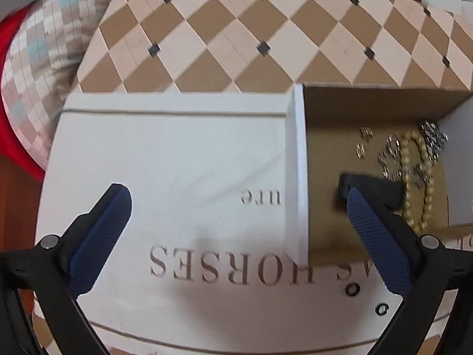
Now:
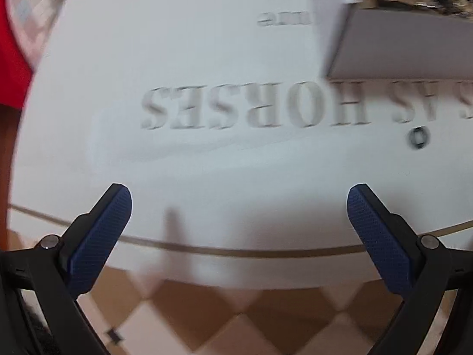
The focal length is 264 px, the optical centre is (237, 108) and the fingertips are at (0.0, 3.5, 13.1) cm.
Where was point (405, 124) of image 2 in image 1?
[343, 281]
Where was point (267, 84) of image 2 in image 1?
[242, 255]
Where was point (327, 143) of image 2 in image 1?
[281, 296]
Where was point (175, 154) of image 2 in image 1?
[174, 294]
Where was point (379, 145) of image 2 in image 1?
[320, 296]
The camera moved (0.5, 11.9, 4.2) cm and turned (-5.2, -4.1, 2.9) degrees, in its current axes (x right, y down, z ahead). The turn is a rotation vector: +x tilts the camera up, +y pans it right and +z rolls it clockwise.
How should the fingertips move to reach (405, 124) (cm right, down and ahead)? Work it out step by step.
Match in image 1: (343, 281)
Lens distortion: too large to triangulate
Estimated depth: about 14.4 cm
Right of the camera: about 10.7 cm
Down from the camera: about 1.0 cm
Offset = (right, down, depth) - fingertips = (10.7, 1.0, 14.4) - (0.0, 3.5, 13.1) = (10.7, -2.5, 1.3) cm
Would closing now pinch that exact spot? no
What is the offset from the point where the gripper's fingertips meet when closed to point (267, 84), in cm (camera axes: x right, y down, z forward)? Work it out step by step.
Match in image 1: (242, 255)
Lens distortion: too large to triangulate
Estimated depth: about 16.5 cm
Right of the camera = (x - centre x) * depth / focal length = (267 - 237) * 16.5 / 264 = 1.9 cm
Down from the camera = (y - centre y) * depth / focal length = (84 - 108) * 16.5 / 264 = -1.5 cm
Offset = (right, down, depth) - fingertips = (1.9, -1.5, 16.5) - (0.0, 3.5, 13.1) = (1.9, -5.0, 3.4) cm
Would closing now pinch that exact spot? no
